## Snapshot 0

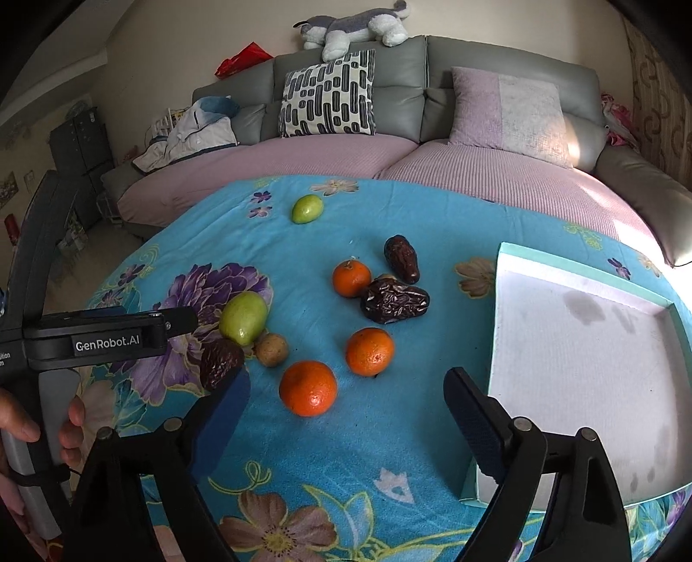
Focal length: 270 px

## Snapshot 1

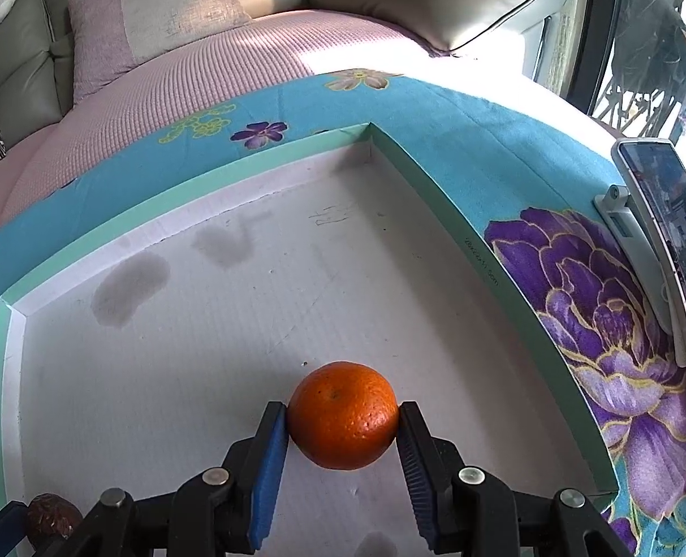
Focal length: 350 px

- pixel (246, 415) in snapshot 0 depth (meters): 0.168
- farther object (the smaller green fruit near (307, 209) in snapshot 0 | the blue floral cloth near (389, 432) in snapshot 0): smaller green fruit
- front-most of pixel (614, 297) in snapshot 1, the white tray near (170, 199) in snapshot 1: pixel (614, 297) in snapshot 1
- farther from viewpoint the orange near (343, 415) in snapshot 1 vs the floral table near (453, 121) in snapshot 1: floral table
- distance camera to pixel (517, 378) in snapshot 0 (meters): 0.161
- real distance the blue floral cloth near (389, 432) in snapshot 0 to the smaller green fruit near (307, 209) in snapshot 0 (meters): 0.299
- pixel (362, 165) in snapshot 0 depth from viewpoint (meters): 0.584
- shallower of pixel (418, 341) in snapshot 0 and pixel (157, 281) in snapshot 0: pixel (418, 341) in snapshot 0
